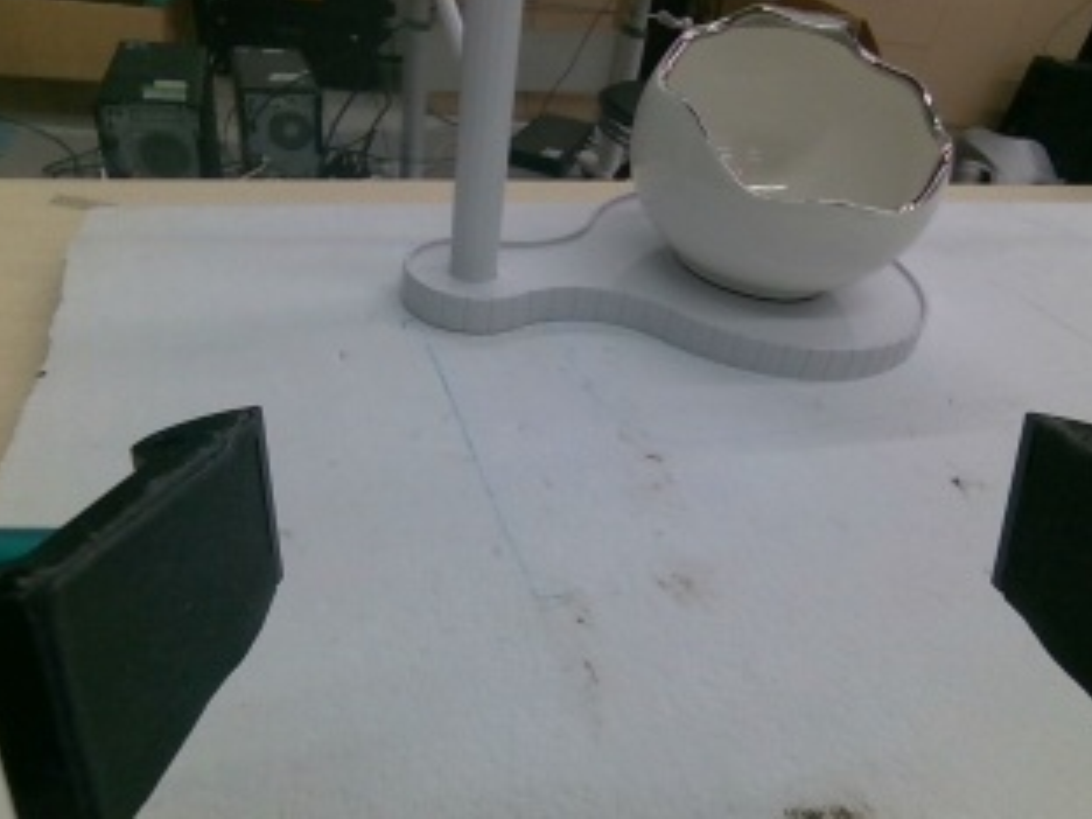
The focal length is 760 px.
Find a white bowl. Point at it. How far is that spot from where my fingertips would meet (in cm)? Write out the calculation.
Where the fingertips would meet: pixel (625, 449), depth ≈ 11.4 cm
White bowl: pixel (789, 134), depth ≈ 37.2 cm
Ahead = object depth − fingertip depth = 37.2 − 11.4 = 25.8 cm
Right of the fingertips ≈ 10.3 cm
Down from the fingertips ≈ -13.7 cm
Straight-line distance = √(ahead² + right² + down²) = √(25.8² + 10.3² + (-13.7)²) = 31.0 cm
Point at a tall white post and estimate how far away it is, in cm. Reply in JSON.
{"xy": [495, 29], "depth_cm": 26.6}
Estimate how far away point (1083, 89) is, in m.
2.54
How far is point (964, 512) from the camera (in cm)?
26.8
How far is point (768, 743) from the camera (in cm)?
18.5
